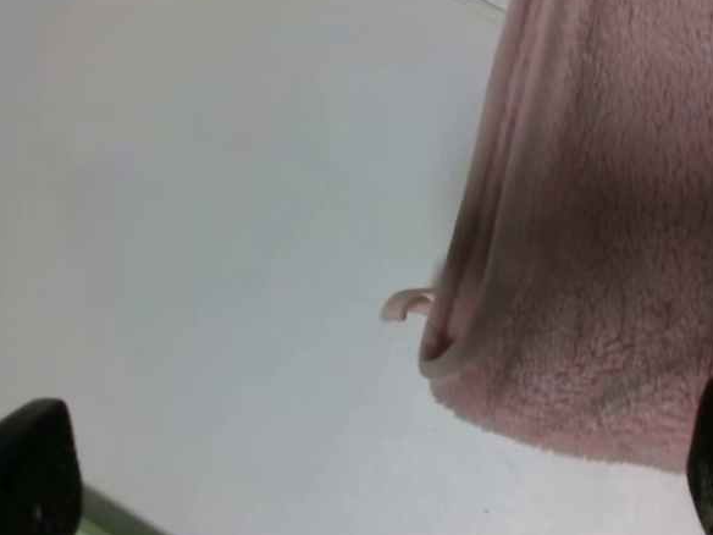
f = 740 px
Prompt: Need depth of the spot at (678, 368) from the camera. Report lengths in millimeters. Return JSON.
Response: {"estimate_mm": 195}

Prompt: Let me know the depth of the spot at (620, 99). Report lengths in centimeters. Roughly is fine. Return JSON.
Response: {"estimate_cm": 20}

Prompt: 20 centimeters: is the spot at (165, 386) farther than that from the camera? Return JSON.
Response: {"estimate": true}

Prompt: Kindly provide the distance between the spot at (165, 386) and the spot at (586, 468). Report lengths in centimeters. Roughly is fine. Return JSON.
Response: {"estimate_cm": 16}

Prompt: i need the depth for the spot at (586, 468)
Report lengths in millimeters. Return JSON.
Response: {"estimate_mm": 211}

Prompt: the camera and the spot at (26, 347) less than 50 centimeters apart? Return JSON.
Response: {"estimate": true}

